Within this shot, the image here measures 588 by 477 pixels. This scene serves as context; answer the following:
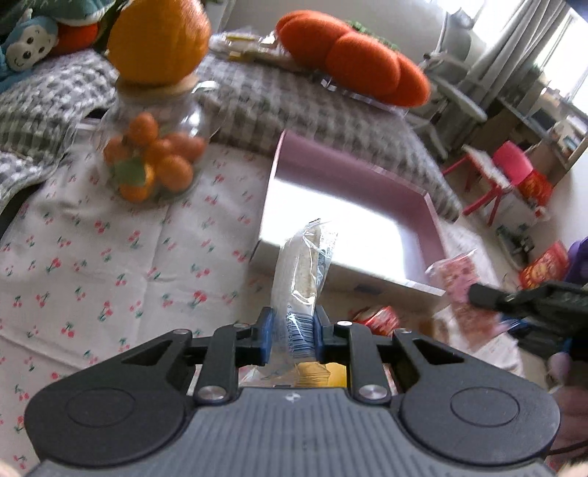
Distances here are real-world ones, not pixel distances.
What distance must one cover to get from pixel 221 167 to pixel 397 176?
0.280 meters

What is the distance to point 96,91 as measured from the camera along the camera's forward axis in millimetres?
277

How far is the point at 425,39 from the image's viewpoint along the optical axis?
4.767ft

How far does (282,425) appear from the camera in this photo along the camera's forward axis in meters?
0.049

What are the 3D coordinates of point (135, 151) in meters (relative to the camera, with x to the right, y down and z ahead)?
(-0.156, -0.098, 0.228)

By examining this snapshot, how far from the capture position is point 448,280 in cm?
20.5

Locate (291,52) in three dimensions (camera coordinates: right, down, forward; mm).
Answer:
(1, -381, 429)

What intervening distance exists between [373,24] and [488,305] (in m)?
2.179

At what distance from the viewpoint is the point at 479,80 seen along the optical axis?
1407mm

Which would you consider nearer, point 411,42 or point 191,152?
point 191,152

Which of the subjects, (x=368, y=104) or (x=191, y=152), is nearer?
(x=191, y=152)

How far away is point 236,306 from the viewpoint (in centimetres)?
23.9

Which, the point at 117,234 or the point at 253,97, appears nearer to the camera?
the point at 117,234

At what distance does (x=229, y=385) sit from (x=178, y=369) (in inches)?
0.88

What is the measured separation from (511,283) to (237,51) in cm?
158.2

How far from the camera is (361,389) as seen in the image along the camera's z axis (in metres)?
0.061

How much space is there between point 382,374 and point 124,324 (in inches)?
8.16

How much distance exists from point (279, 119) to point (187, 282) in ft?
0.851

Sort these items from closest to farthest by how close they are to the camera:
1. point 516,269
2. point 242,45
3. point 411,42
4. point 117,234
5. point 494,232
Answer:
point 117,234, point 242,45, point 516,269, point 494,232, point 411,42

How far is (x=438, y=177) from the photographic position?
456mm

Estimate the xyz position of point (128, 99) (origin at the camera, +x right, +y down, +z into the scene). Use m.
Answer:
(-0.143, -0.132, 0.181)

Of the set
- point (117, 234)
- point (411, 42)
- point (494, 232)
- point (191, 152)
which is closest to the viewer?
point (117, 234)

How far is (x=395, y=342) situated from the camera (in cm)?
8.8
